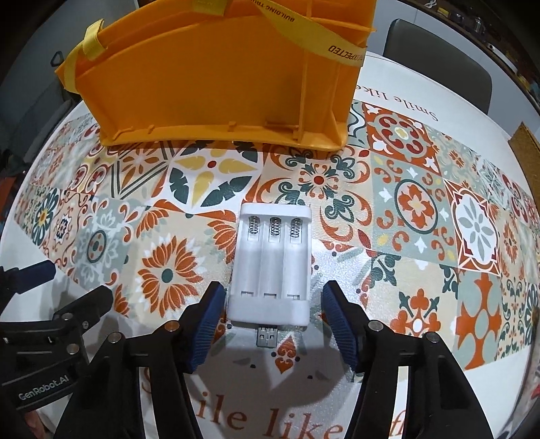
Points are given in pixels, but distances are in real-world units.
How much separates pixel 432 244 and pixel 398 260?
0.139 feet

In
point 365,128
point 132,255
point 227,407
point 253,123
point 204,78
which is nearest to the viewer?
point 227,407

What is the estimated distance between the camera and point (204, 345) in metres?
0.078

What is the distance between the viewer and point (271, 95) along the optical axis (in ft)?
0.431

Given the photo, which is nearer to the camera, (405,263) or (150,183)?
(405,263)

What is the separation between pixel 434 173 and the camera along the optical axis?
16.7cm

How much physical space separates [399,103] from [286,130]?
213mm

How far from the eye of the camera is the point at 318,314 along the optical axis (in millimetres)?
122

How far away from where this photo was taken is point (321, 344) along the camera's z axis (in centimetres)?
11.4

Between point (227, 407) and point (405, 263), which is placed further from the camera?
point (405, 263)

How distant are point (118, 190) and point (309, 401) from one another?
24.4 centimetres

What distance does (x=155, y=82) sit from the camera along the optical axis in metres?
0.118

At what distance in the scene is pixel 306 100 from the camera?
0.126m

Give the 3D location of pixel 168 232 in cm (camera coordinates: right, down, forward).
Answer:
(-8.1, 0.0, 14.7)

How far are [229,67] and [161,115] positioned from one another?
0.309 ft

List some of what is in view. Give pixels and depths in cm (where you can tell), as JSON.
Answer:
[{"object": "grey chair", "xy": [439, 64]}, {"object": "wicker box", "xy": [527, 142]}, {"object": "white three-slot battery charger", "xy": [272, 263], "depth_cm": 12.9}, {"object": "orange crate", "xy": [216, 74], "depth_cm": 11.5}]

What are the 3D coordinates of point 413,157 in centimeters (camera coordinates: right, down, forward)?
(15.0, -8.0, 17.5)

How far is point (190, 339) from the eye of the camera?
0.229ft
